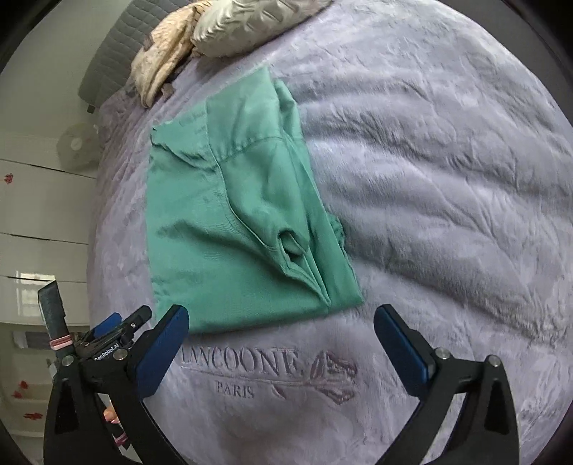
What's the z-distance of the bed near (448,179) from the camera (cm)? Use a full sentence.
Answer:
Along the camera's viewing axis, the bed near (448,179) is 13.2 cm out.
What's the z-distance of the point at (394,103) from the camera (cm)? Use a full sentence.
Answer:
Along the camera's viewing axis, the point at (394,103) is 15.4 cm out.
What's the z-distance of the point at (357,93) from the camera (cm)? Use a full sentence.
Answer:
Along the camera's viewing axis, the point at (357,93) is 17.5 cm out.
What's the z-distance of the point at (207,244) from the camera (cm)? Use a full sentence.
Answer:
Along the camera's viewing axis, the point at (207,244) is 21.1 cm out.
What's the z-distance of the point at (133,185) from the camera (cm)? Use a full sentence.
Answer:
Along the camera's viewing axis, the point at (133,185) is 41.8 cm out.
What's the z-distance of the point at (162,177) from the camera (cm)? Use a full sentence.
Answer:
Along the camera's viewing axis, the point at (162,177) is 28.8 cm out.
